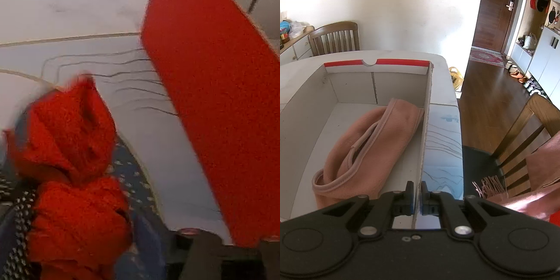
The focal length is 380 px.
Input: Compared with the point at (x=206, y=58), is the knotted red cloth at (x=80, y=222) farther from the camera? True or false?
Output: False.
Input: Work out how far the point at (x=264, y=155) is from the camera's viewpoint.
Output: The range from the camera to the point at (x=264, y=155) is 210 millimetres.
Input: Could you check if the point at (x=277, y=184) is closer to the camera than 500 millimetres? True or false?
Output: True.
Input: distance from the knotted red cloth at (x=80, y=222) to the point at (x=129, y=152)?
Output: The estimated distance from the point at (x=129, y=152) to the knotted red cloth at (x=80, y=222) is 137 millimetres.
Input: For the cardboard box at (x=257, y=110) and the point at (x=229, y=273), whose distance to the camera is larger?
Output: Of the cardboard box at (x=257, y=110) and the point at (x=229, y=273), the camera is farther from the cardboard box at (x=257, y=110).
